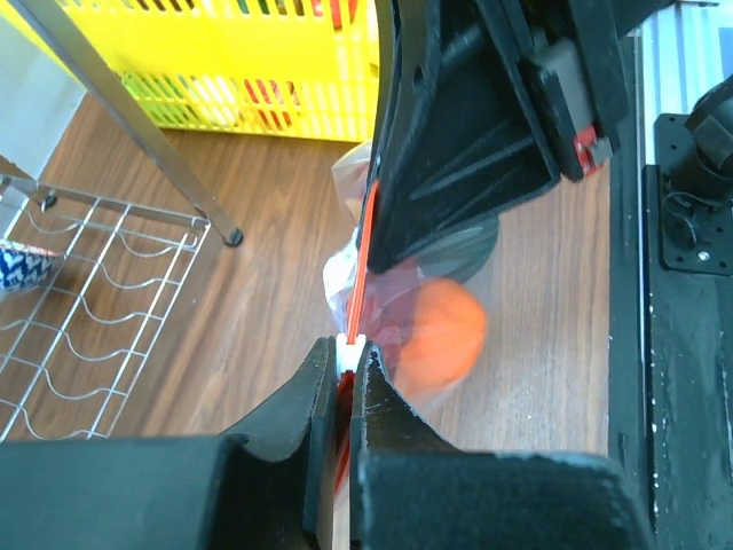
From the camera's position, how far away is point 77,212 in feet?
1.71

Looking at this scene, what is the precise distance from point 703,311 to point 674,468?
15.5 cm

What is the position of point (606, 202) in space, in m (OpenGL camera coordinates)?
(0.260, 0.085, -0.495)

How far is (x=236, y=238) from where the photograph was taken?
50.8 cm

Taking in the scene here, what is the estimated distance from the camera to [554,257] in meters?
0.47

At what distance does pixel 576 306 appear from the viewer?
1.486 ft

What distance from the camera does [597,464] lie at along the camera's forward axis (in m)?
0.03

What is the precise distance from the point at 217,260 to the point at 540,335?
35.8 cm

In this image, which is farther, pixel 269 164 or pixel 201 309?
pixel 269 164

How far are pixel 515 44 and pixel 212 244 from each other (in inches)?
17.70

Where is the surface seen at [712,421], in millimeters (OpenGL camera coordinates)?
(305, -128, -397)

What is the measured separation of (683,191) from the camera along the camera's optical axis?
462mm

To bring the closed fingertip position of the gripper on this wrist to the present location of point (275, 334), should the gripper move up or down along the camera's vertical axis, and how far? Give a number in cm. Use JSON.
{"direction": "down", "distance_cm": 3.3}

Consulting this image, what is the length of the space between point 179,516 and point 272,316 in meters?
0.46

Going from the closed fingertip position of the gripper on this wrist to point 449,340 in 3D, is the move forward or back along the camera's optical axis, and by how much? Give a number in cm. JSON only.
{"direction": "forward", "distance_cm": 10.5}

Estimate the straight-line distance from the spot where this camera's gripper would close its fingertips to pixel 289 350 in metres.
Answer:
0.33

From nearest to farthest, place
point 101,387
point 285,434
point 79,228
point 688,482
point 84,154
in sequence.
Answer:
point 285,434 < point 688,482 < point 101,387 < point 79,228 < point 84,154

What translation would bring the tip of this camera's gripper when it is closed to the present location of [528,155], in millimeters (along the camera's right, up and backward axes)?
(62, 68, -8)

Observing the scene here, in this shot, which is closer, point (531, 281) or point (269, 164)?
point (531, 281)

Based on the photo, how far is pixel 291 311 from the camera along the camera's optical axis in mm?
476

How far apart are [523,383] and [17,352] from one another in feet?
1.69

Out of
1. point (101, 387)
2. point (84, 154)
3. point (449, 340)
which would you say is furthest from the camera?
point (84, 154)

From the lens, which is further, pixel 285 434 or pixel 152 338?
pixel 152 338

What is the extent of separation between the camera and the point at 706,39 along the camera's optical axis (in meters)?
0.56

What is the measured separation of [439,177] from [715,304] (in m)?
0.42

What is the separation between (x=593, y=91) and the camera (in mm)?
129

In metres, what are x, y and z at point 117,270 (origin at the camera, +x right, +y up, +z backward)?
(-0.295, 0.009, -0.509)
